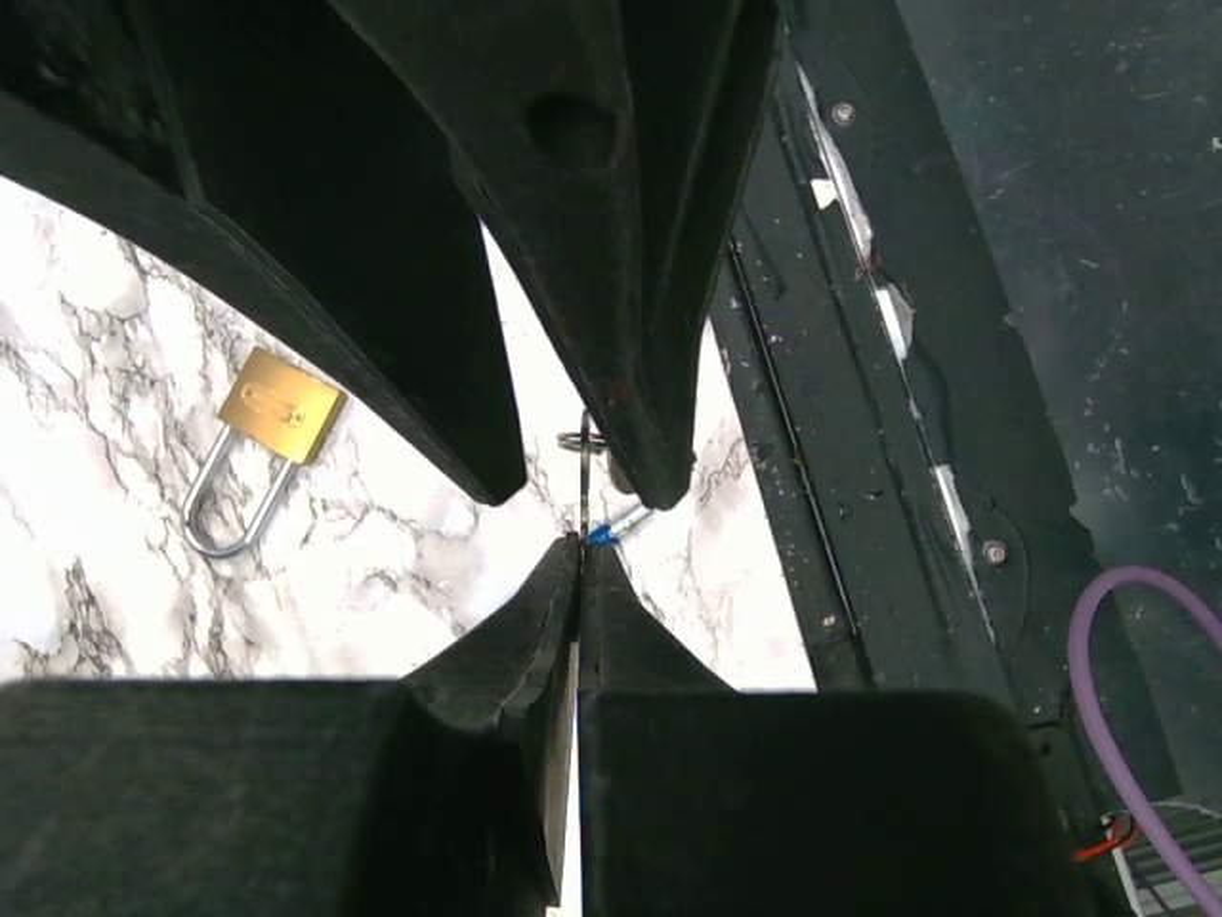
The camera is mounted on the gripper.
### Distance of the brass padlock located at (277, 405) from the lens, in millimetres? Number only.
398

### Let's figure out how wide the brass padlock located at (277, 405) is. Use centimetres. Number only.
4.9

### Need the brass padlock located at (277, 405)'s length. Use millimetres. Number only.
114

